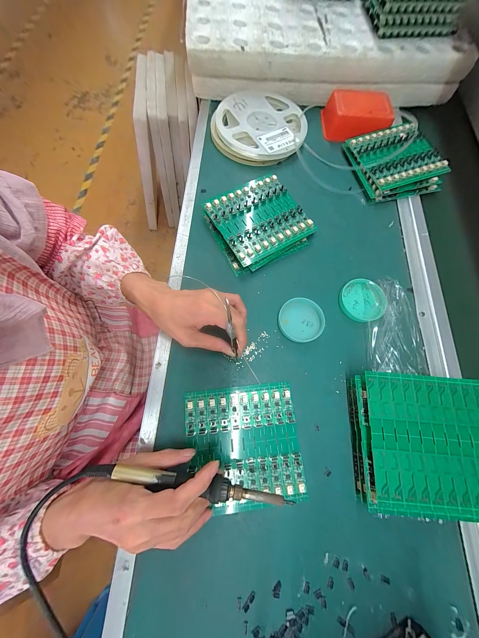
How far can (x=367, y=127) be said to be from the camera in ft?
1.341

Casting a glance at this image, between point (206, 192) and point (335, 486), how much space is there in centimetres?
47.6

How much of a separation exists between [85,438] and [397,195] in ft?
2.218

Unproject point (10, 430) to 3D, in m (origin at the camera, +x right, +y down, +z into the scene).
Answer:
(-0.205, 0.100, 0.188)

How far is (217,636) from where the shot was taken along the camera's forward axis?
20.8 cm

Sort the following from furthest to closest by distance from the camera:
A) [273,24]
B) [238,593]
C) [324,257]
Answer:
[273,24] > [324,257] > [238,593]

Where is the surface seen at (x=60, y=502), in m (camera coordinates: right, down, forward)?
(-0.181, 0.186, 0.213)

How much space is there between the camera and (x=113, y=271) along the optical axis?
0.900 feet

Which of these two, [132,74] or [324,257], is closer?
[324,257]

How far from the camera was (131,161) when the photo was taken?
148.6 centimetres

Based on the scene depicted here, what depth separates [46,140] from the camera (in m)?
1.442

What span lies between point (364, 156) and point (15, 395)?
603 mm

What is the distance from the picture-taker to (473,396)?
24.9 cm

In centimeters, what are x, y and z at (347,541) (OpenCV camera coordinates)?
(12.3, 25.2, 23.8)

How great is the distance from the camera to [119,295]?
0.285 meters

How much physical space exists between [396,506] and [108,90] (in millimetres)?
2634

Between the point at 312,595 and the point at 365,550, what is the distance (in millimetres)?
74

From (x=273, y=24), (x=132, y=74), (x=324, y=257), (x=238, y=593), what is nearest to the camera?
(x=238, y=593)

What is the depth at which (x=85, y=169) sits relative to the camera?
1382 mm

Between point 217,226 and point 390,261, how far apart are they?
11.47 inches

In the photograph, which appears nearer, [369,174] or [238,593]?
[238,593]

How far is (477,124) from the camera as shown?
1.427 feet

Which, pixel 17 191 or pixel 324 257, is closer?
pixel 17 191
